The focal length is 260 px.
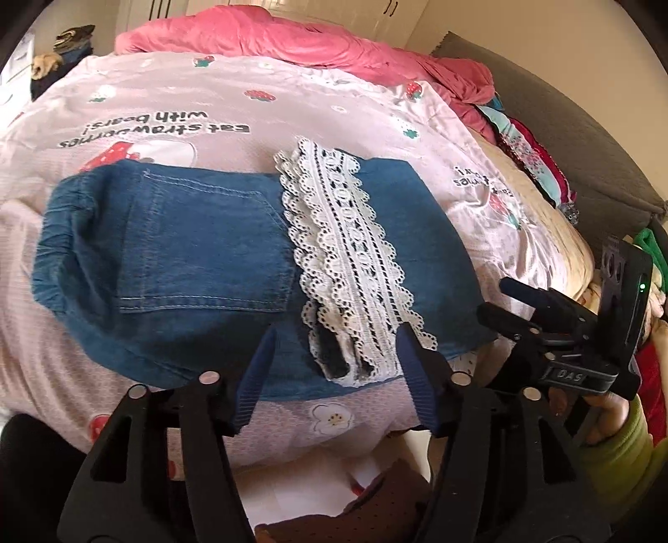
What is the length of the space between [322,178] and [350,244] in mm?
66

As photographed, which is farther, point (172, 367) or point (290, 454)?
point (290, 454)

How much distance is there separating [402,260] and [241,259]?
0.123 metres

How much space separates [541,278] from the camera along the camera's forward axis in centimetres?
31.3

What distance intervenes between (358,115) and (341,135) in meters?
0.128

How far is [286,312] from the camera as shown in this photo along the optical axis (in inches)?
5.78

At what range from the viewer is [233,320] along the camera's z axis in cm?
12.8

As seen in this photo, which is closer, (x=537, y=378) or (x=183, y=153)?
(x=537, y=378)

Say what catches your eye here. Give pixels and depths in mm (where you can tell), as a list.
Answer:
- folded denim pants (201,267): 133 mm
- bed (479,141)
- lime-green sleeve (622,455)

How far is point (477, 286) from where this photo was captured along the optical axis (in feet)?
0.743

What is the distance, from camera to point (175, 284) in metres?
0.120

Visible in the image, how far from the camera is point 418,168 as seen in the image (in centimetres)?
37.8

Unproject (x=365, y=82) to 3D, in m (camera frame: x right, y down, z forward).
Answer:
(0.092, -0.513, 0.585)

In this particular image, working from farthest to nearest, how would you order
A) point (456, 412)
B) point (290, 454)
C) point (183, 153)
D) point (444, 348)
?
point (183, 153) → point (444, 348) → point (290, 454) → point (456, 412)

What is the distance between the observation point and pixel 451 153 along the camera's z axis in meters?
0.463

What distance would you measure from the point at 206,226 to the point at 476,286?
0.789 feet

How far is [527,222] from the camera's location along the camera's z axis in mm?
435

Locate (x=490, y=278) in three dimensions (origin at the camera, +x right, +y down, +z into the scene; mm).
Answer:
(177, 14, 252)
